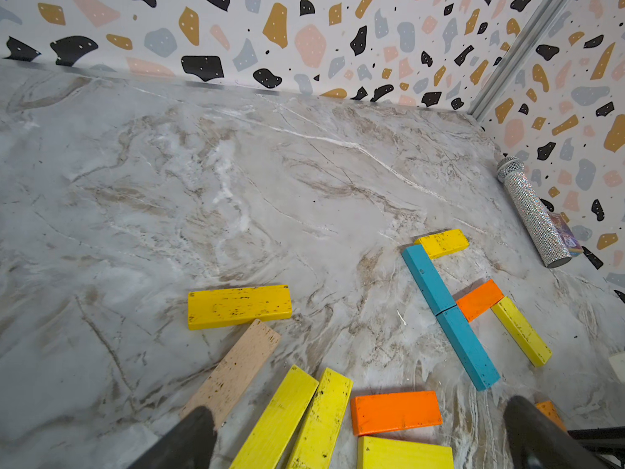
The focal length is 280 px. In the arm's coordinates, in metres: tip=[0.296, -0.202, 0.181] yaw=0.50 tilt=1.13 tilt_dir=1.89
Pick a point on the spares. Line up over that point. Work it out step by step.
Spares: pixel (292, 431)
Where the gripper would land: (276, 451)
Gap right in the image ≈ 0.010 m
Gap up in the image ≈ 0.013 m
Image right, in the arm's axes = (cos(yaw), sin(yaw)) = (cos(0.50), sin(0.50)) = (0.878, 0.479)
Image up, in the arm's axes = (-sin(yaw), cos(yaw)) = (-0.479, 0.878)
Move = gap right × image right + gap up × image up = 0.010 × (0.878, 0.479) + 0.013 × (-0.479, 0.878) = (0.003, 0.016) m
Goal = tip + move = (0.296, -0.202) + (0.003, 0.016) = (0.299, -0.186) m
Length of the move = √(0.003² + 0.016²) = 0.016 m
Lined up to begin with (within 0.02 m)? 0.016 < 0.02, so yes
